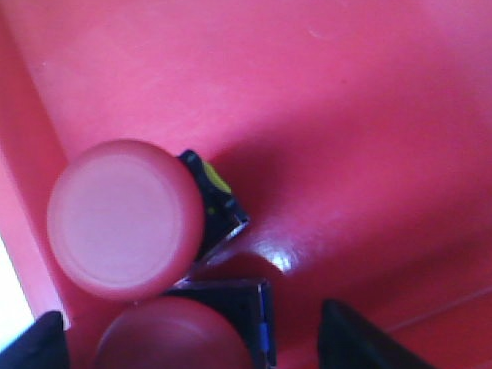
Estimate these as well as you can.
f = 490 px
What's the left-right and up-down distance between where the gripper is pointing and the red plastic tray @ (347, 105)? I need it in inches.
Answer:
2.1 right; 1.7 up
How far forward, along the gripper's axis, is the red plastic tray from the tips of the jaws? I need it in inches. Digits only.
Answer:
3.2
